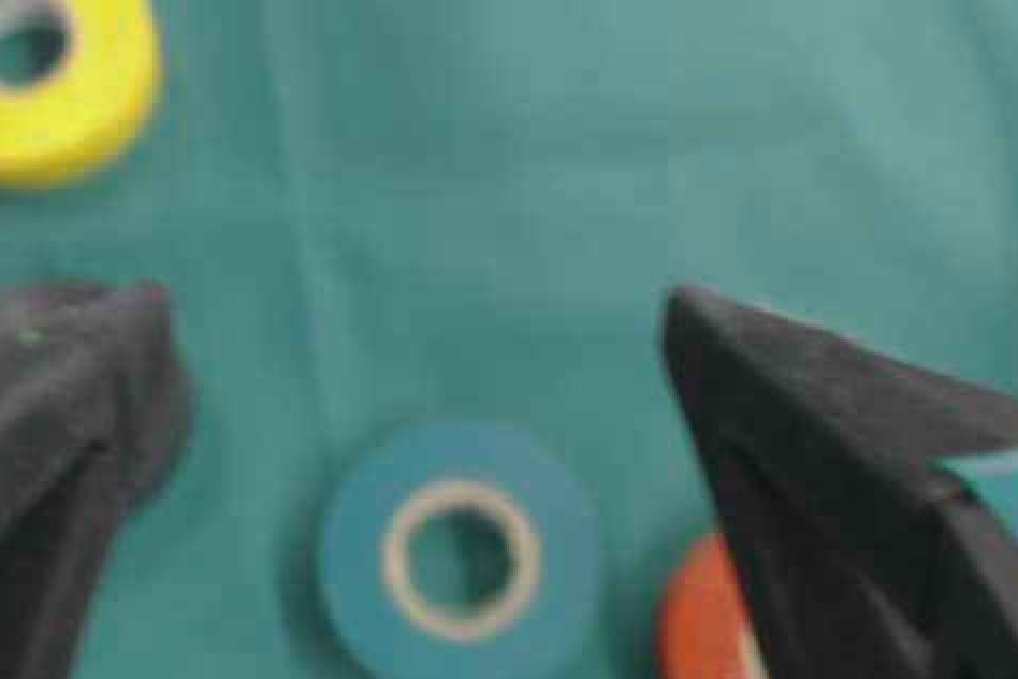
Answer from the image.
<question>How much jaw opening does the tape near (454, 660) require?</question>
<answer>The real width of the tape near (454, 660) is roughly 2.8 inches.</answer>
